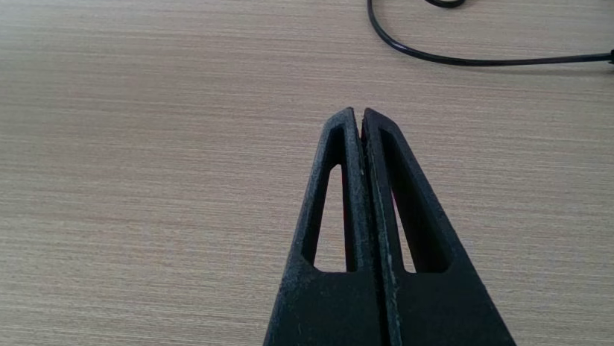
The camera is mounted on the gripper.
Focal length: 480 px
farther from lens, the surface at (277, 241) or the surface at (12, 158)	The surface at (12, 158)
